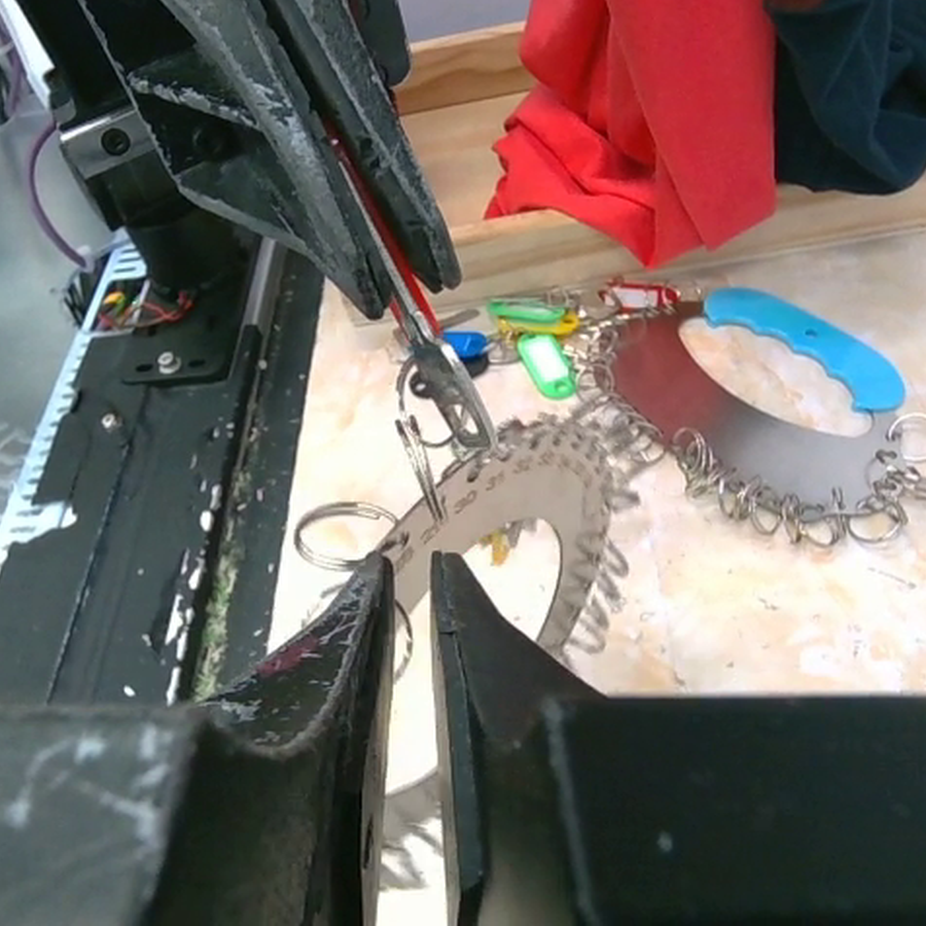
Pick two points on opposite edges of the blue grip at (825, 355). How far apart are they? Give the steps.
Actual size ≈ 11.5 cm
Opposite edges: (714, 291), (903, 400)
Apparent size = √((903 − 714)² + (400 − 291)²) = 218 px
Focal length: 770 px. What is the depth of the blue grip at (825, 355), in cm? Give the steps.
Distance from the camera = focal length × actual size / apparent size = 770 × 11.5 / 218 = 40.6 cm
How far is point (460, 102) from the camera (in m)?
0.595
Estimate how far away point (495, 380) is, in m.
0.434
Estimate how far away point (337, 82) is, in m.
0.113
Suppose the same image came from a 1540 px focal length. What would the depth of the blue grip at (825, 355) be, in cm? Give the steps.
Distance from the camera = focal length × actual size / apparent size = 1540 × 11.5 / 218 = 81.2 cm
